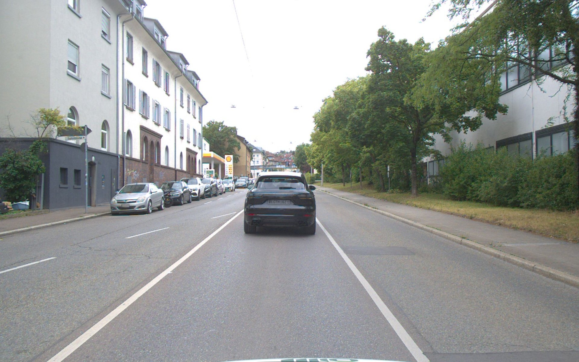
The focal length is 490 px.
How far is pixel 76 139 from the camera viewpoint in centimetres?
2171

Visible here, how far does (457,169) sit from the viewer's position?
2549 centimetres

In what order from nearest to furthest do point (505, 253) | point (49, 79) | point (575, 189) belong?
1. point (505, 253)
2. point (575, 189)
3. point (49, 79)

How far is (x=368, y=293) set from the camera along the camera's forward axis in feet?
21.5

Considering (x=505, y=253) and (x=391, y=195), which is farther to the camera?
(x=391, y=195)

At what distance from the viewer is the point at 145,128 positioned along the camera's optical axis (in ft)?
118

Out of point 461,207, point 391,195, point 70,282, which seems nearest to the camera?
point 70,282

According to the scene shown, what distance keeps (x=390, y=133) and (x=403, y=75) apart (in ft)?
10.2

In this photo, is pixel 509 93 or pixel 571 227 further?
pixel 509 93

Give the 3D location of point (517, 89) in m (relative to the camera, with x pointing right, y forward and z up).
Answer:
(12.06, 26.30, 4.54)

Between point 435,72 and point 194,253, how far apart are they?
10397 millimetres

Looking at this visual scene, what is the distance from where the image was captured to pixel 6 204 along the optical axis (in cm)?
1882

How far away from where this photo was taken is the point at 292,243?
1182 centimetres

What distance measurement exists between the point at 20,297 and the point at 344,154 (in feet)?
158

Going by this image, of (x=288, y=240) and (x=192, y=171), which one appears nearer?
(x=288, y=240)

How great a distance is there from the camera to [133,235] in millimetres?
13420

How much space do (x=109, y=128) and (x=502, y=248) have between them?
2486cm

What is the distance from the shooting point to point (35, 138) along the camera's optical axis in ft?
71.1

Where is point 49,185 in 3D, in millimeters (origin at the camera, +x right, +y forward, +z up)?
(-10790, 21428, -319)

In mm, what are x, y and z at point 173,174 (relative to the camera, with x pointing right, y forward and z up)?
(-11227, 45429, 351)

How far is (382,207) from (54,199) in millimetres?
15160

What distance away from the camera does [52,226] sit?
17.0 meters

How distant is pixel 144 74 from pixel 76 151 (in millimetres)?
13379
